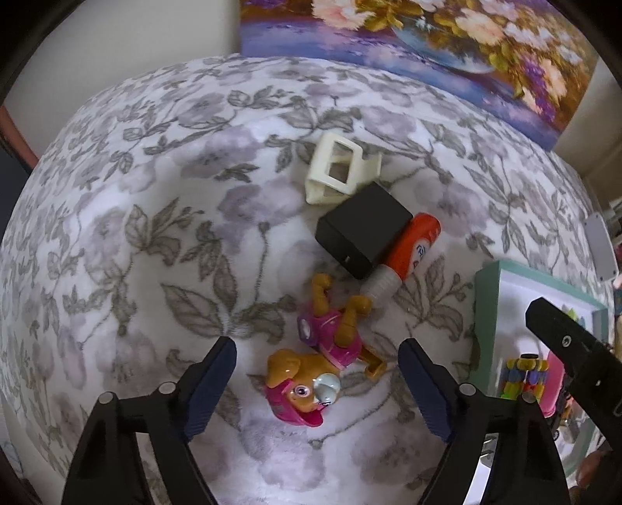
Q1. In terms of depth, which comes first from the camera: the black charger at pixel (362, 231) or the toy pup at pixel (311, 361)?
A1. toy pup

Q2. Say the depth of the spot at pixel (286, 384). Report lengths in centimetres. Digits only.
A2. 10.3

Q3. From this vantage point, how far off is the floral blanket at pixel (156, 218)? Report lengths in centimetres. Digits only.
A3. 15.9

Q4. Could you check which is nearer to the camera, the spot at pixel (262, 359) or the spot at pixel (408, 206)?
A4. spot at pixel (262, 359)

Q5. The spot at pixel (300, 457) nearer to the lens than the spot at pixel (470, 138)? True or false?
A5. True.

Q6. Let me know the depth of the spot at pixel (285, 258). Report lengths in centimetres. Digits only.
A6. 15.5

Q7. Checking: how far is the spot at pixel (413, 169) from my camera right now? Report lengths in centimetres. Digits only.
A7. 17.7

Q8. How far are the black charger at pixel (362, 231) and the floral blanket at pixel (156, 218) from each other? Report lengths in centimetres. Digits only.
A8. 15.9

